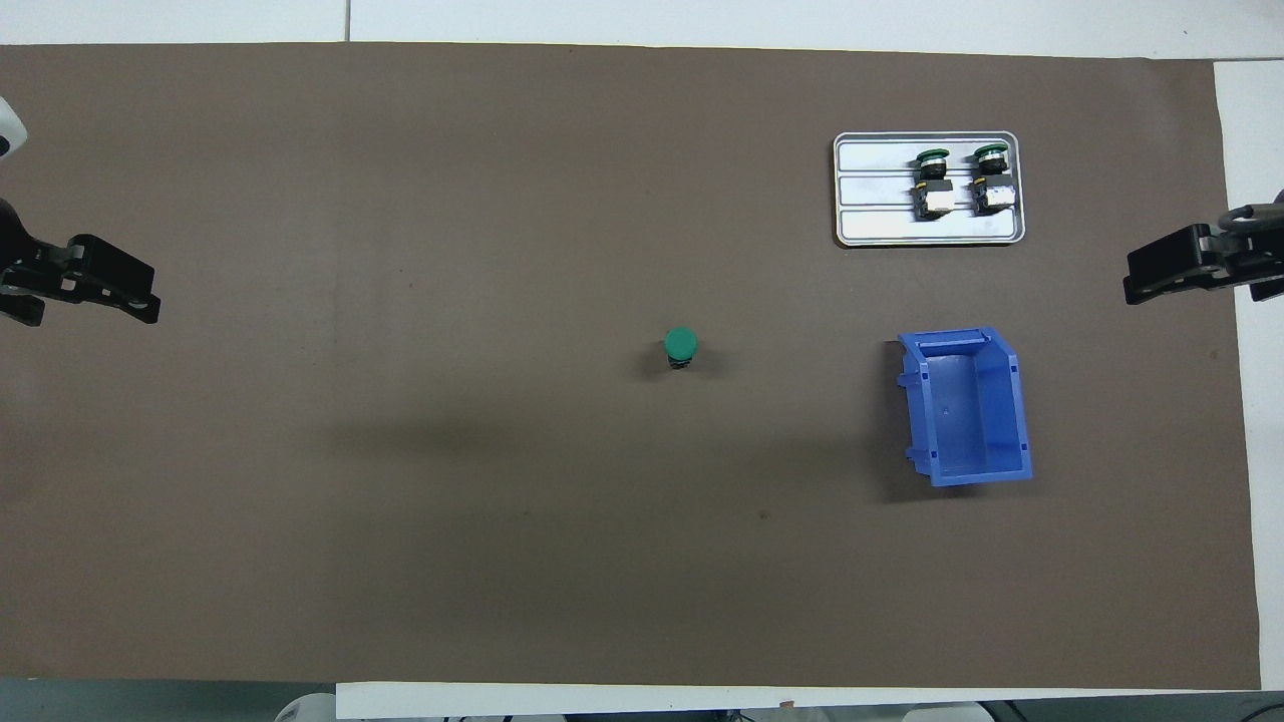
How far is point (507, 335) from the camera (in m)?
0.854
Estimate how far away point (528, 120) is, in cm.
88.2
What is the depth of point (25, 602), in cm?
81.8
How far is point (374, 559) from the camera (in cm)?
82.6
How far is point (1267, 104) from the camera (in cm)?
88.5
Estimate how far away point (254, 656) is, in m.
0.814
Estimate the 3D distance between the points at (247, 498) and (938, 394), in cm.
85.0
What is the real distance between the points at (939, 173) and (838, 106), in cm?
15.4
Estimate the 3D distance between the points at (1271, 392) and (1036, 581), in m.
0.374
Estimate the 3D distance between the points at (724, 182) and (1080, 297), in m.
0.471
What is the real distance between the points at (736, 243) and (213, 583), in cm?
75.7
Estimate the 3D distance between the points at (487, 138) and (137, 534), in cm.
64.5
